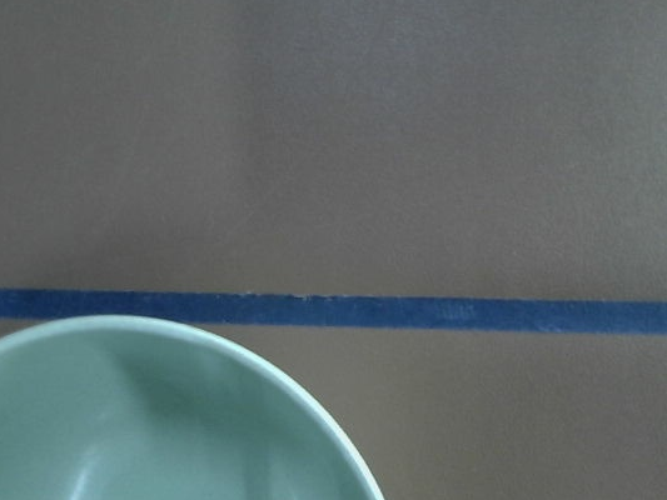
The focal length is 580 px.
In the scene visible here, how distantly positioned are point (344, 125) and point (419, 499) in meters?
0.120

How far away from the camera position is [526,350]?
17.9 cm

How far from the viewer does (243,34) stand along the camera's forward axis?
0.631 ft

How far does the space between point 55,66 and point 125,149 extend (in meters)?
0.038

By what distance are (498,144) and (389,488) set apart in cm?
11.3

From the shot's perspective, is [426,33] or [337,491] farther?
[426,33]

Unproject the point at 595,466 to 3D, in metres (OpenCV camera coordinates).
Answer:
(0.079, 0.066, 0.175)

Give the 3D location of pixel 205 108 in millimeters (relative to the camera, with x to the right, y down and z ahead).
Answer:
(-42, -47, 191)

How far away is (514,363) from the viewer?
0.586ft

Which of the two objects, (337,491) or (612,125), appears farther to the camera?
(612,125)

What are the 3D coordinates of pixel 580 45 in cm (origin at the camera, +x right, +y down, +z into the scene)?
(7.9, -6.5, 18.4)

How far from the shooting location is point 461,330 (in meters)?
0.181

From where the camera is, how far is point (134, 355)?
5.81 inches

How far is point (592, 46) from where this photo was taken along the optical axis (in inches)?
7.25

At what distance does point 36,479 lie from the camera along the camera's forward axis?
0.167 meters

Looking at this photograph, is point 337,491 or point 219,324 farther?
point 219,324

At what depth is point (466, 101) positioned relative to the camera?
18.6cm

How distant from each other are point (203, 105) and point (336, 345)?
90 mm

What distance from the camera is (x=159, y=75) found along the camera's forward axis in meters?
0.193

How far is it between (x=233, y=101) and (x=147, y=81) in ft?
0.099

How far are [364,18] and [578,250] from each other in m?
0.101
